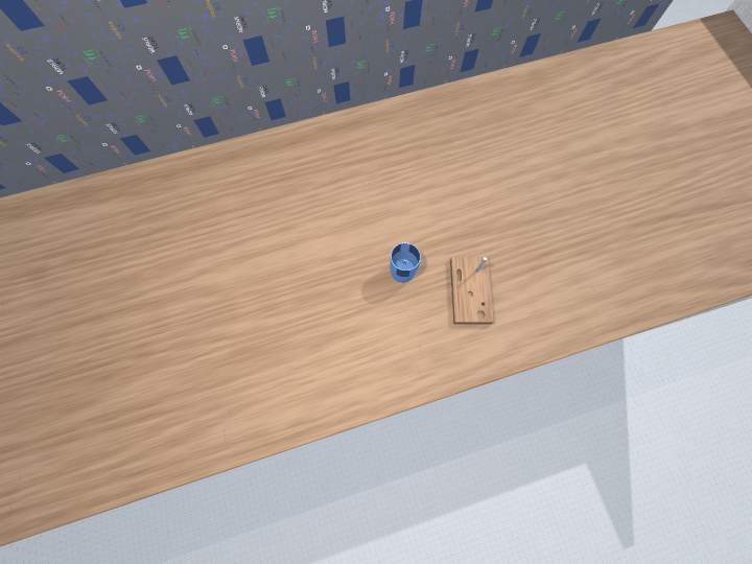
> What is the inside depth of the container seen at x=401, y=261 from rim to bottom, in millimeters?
64
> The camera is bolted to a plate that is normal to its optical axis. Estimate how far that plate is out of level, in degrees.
18
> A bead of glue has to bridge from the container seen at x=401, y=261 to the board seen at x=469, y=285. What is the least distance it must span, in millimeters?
60
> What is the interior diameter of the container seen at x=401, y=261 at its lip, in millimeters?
44
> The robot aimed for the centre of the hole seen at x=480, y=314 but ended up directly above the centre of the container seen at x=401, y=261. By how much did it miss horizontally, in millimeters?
147
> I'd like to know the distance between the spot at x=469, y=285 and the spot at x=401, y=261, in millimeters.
120
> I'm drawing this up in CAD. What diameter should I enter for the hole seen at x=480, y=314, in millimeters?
14
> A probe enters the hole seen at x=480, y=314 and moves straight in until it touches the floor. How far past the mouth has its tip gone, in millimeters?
5
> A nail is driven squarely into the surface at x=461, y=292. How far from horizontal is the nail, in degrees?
90
